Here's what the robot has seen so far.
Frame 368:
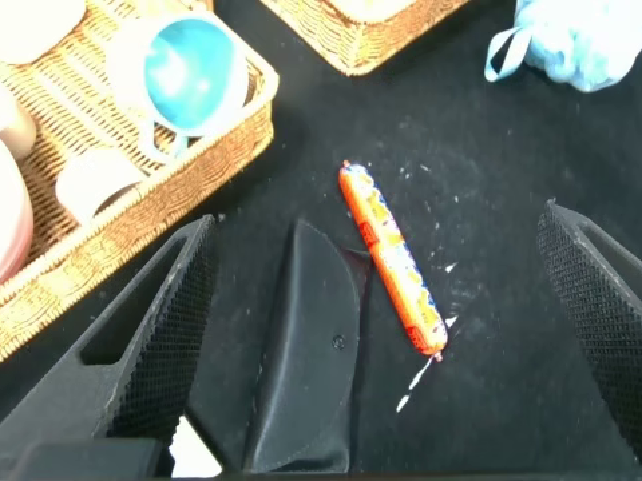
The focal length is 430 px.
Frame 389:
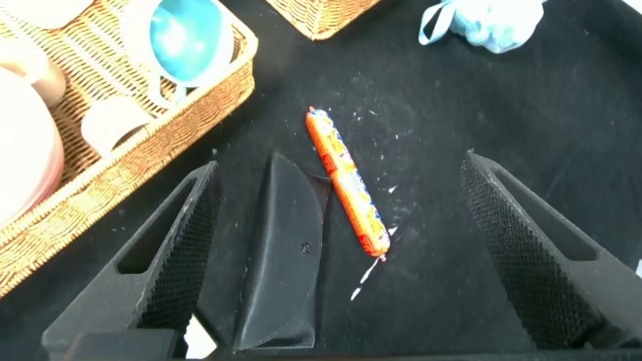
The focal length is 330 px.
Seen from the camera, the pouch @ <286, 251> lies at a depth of 27.6 centimeters.
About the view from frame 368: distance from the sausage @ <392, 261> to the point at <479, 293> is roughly 8.4 centimeters
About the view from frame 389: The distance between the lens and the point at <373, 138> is 37.0 centimeters.
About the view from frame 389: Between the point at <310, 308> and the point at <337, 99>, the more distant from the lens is the point at <337, 99>.
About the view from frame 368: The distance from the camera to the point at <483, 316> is 34.4 centimeters.
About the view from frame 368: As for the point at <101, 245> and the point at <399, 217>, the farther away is the point at <399, 217>.
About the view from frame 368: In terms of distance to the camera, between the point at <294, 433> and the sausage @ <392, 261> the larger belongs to the sausage @ <392, 261>.
